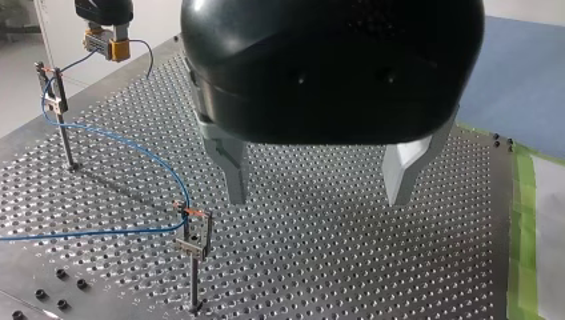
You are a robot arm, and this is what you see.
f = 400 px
The difference in camera distance, point (345, 159) minus point (457, 266), is 14.6 cm.
From the lens, point (260, 306) is about 49.5 cm away.
Out of point (84, 302) and point (241, 239), the one further from the camera is point (241, 239).
Point (179, 72) sits 87.8 cm from the camera.
The distance separating point (457, 266) and point (84, 302) is roughly 49.5 cm.
From the viewpoint of this photo, point (528, 271) is 60.7 cm away.
